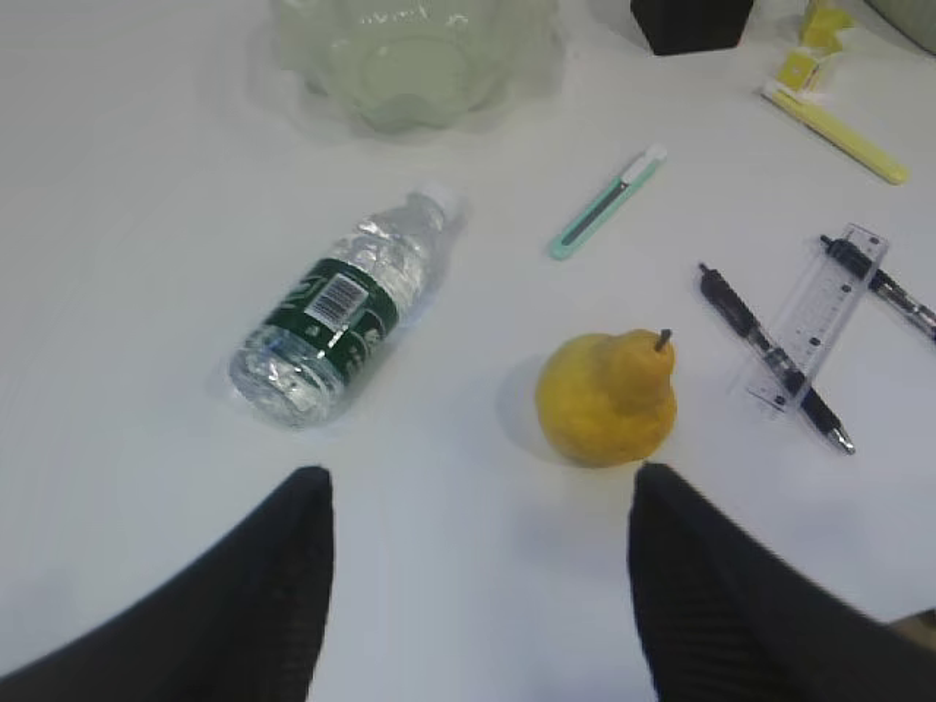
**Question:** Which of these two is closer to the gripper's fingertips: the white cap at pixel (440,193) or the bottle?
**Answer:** bottle

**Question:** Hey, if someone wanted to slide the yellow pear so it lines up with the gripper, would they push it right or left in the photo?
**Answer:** left

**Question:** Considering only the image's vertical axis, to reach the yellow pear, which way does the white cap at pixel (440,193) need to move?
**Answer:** down

